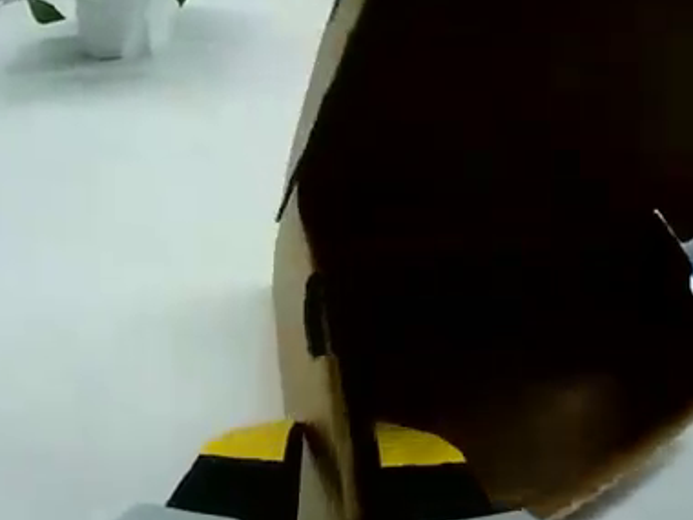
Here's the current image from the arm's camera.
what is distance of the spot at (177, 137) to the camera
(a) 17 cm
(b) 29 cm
b
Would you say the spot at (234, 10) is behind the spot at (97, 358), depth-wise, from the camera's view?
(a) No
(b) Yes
b
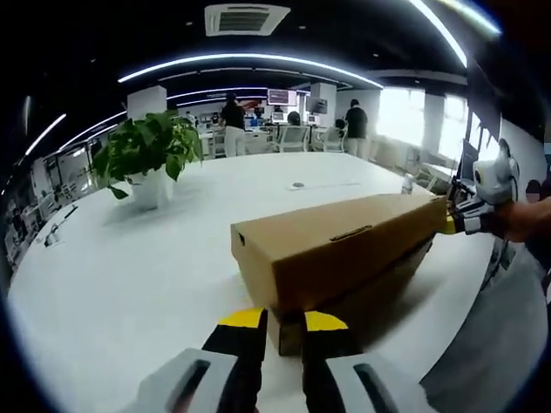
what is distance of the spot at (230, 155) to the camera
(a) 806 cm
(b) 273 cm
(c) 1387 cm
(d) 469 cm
b
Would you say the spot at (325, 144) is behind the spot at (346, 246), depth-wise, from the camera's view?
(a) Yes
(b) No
a
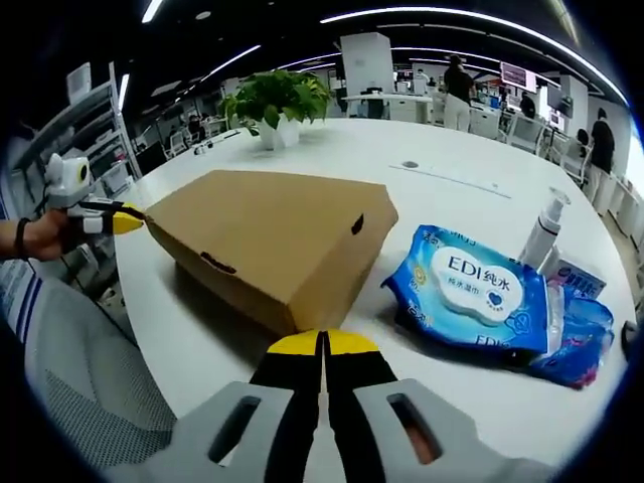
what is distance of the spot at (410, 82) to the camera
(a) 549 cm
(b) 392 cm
b
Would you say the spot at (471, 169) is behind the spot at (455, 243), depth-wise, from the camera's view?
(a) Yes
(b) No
a
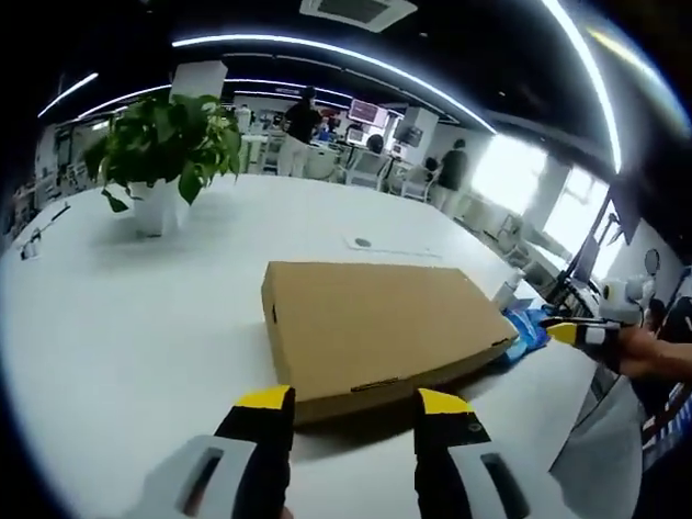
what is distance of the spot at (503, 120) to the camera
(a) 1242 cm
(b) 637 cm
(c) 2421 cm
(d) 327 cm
d
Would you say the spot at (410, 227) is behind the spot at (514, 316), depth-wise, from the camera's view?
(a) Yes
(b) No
a
